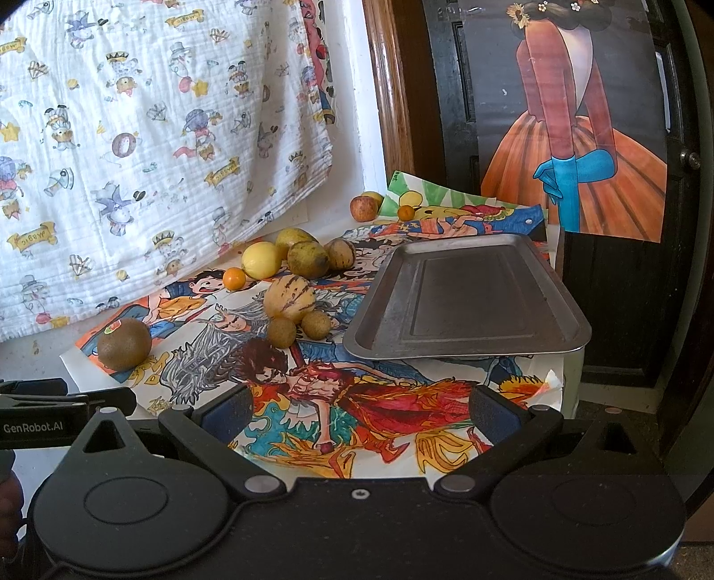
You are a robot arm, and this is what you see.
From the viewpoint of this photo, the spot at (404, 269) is 44 cm away.
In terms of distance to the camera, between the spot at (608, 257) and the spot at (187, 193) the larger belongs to the spot at (608, 257).
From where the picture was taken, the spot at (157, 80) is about 33 cm away.
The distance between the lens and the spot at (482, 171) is 87 cm.
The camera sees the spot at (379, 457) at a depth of 18 cm.
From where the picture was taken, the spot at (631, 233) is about 73 cm away.
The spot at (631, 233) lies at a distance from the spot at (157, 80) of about 117 cm.
